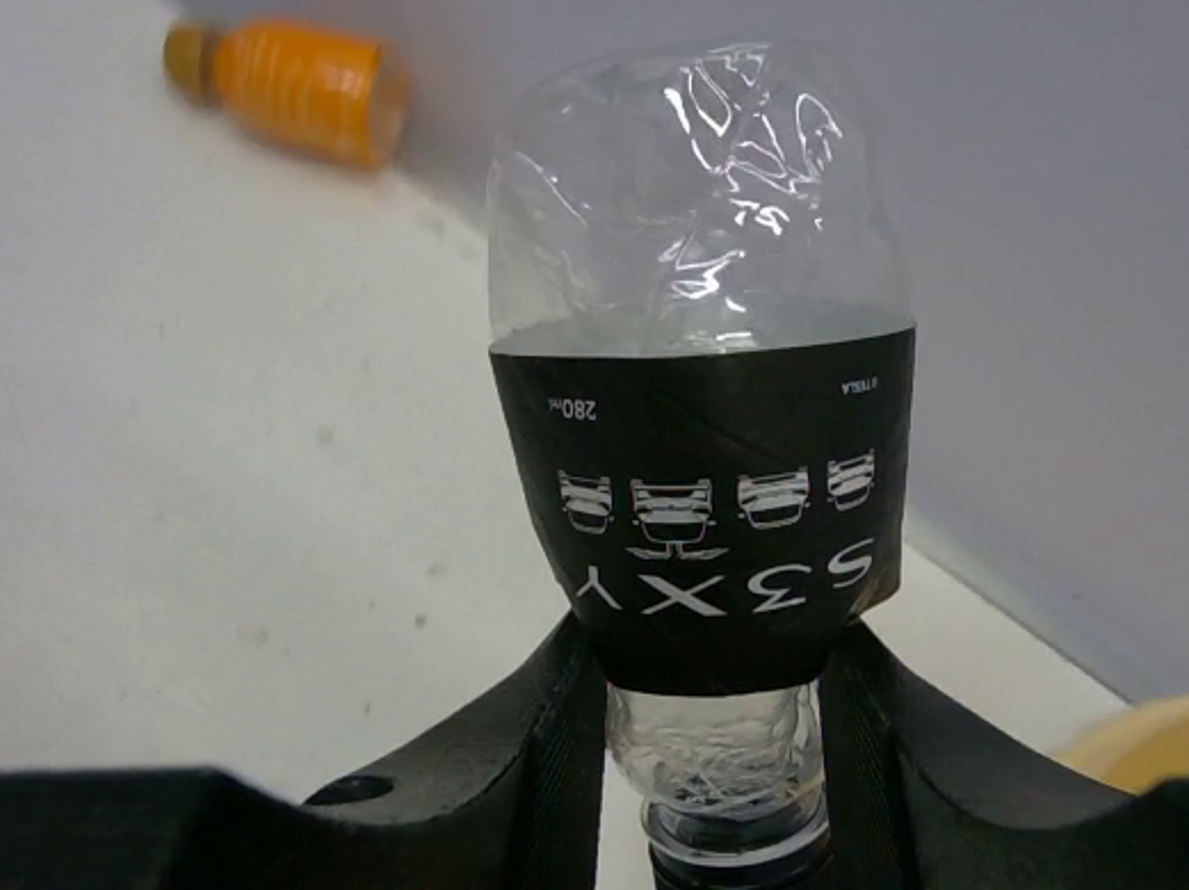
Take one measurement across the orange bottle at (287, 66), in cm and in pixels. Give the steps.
Physical size ≈ 6.5 cm
Edges: (270, 138), (298, 25)
Size in the image = √((298 − 270)² + (138 − 25)²) = 116 px
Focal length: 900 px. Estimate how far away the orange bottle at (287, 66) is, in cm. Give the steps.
Depth = focal length × physical size ÷ size in the image = 900 × 6.5 ÷ 116 = 50.4 cm
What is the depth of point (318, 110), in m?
0.503
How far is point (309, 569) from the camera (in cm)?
45.6
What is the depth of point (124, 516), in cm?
43.8
